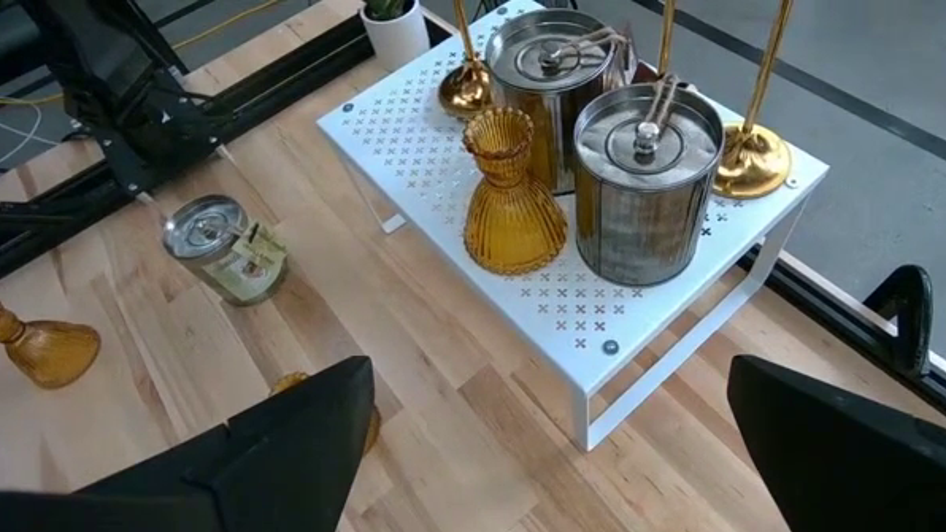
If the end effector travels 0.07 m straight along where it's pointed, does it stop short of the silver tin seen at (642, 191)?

Yes.

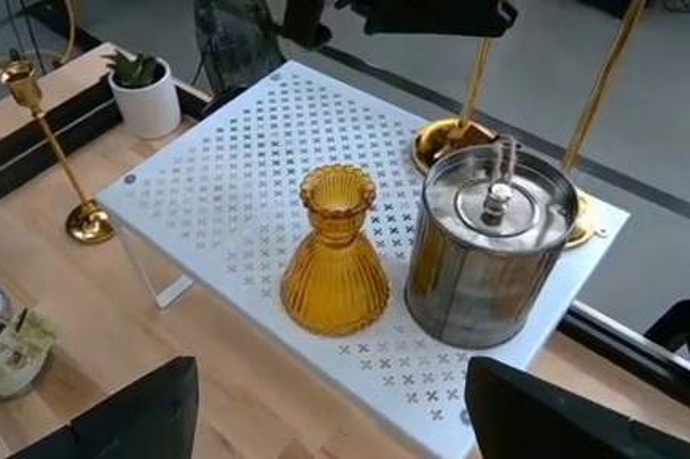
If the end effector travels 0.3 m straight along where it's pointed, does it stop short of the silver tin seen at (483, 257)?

No.

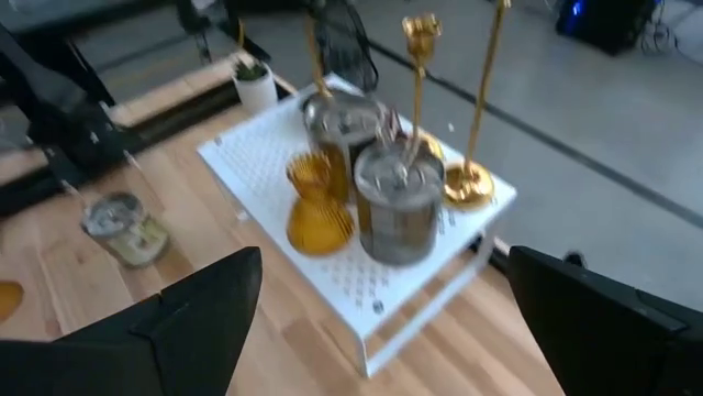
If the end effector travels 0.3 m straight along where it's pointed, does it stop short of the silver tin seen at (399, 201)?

No.

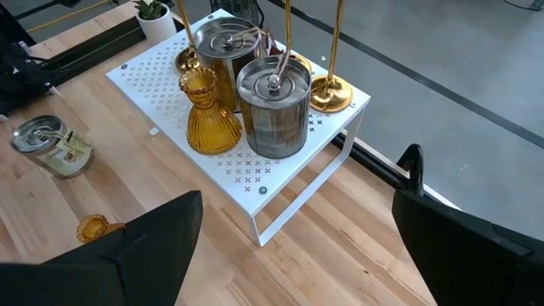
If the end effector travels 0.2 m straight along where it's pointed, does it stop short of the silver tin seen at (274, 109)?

No.

